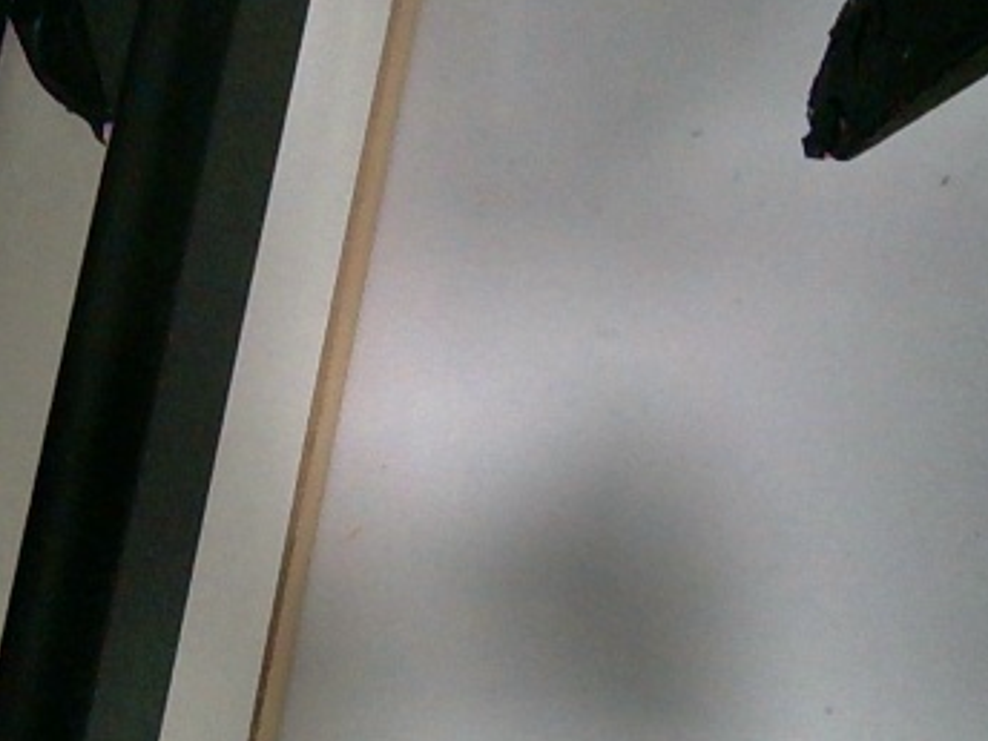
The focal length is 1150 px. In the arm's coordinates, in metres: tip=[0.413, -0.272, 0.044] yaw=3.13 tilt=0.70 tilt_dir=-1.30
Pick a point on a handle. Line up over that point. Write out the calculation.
Handle: at (156, 429)
Going straight down, the gripper lands at: (639, 642)
Gap right in the image ≈ -0.018 m
Gap up in the image ≈ 0.016 m
Image right, in the arm's axes = (cos(yaw), sin(yaw)) = (cos(3.13), sin(3.13)) = (-1.000, 0.012)
Image up, in the arm's axes = (-sin(yaw), cos(yaw)) = (-0.012, -1.000)
Move = gap right × image right + gap up × image up = -0.018 × (-1.000, 0.012) + 0.016 × (-0.012, -1.000) = (0.018, -0.016) m
Target = tip + move = (0.413, -0.272) + (0.018, -0.016) = (0.431, -0.288) m
Distance to move = √(0.018² + (-0.016)²) = 0.024 m
Lined up already (within 0.02 m)? 0.024 ≥ 0.02, so no
